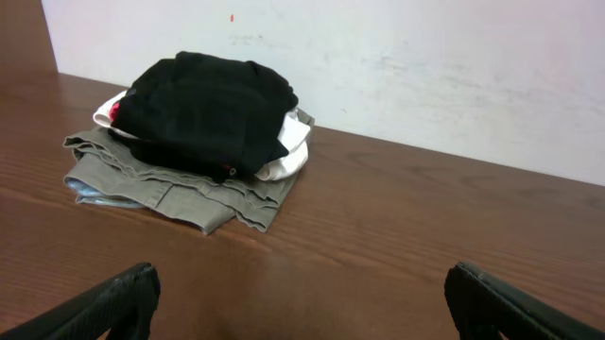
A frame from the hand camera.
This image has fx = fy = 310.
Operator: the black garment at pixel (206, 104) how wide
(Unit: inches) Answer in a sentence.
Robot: The estimated width of the black garment at pixel (206, 104) is 7.1 inches.
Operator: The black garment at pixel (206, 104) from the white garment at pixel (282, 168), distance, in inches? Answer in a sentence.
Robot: The vector from the black garment at pixel (206, 104) to the white garment at pixel (282, 168) has a length of 4.5 inches.
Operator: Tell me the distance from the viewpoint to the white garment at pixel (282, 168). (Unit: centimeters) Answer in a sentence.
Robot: In camera coordinates, the white garment at pixel (282, 168) has a depth of 37.6 centimeters.
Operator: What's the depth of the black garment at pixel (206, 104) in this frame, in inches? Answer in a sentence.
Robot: Seen from the camera, the black garment at pixel (206, 104) lies at a depth of 13.8 inches.
